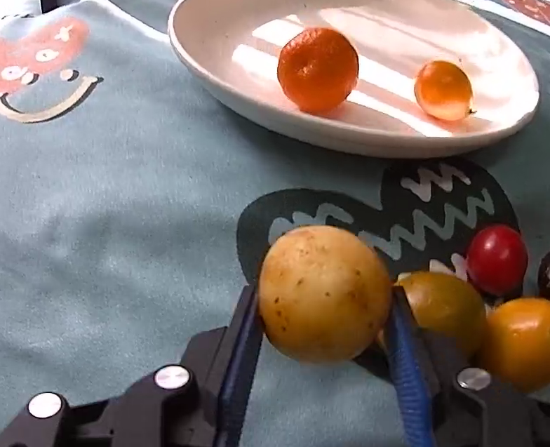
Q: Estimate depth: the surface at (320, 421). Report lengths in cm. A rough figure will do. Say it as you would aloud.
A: fourteen centimetres
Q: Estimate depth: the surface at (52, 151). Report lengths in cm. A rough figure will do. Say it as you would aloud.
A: twenty-one centimetres
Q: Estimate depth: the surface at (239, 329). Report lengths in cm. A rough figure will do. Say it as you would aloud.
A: ten centimetres
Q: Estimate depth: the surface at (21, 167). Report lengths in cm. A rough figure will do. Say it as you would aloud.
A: twenty centimetres
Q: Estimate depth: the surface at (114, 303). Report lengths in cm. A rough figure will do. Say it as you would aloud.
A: sixteen centimetres
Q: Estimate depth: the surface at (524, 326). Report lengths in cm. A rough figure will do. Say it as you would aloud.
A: thirteen centimetres
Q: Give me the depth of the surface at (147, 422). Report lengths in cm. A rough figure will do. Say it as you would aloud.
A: seven centimetres
